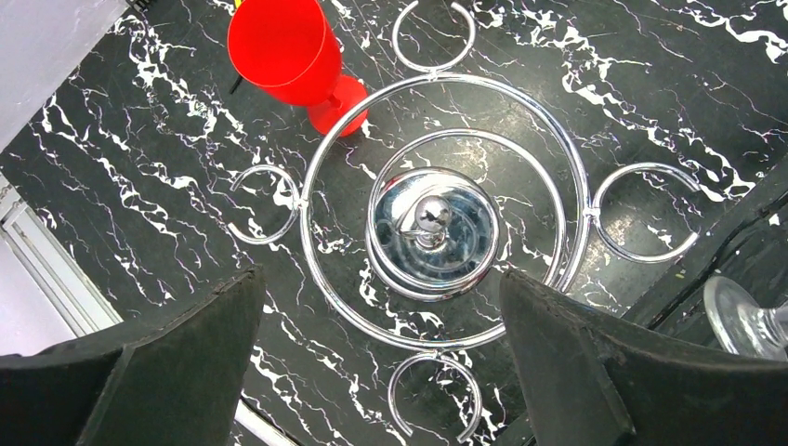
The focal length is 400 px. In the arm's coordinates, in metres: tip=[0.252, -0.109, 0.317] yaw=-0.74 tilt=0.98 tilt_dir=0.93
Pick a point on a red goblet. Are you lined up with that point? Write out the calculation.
Red goblet: at (282, 46)
Spot straight below the gripper: (423, 268)
Offset right in the picture ≈ -0.119 m
Offset up in the picture ≈ 0.200 m
Picture right, in the arm's axes = (cos(yaw), sin(yaw)) = (cos(-0.74), sin(-0.74)) = (0.738, -0.674)
Picture up, in the arm's axes = (-sin(yaw), cos(yaw)) = (0.674, 0.738)
Move = offset right × picture right + offset up × picture up = -0.119 × (0.738, -0.674) + 0.200 × (0.674, 0.738) = (0.047, 0.228) m
Goal = tip + move = (0.252, -0.109) + (0.047, 0.228) = (0.299, 0.119) m
Length of the move = √(0.047² + 0.228²) = 0.233 m
Lined up (within 0.02 m)? 0.233 ≥ 0.02, so no
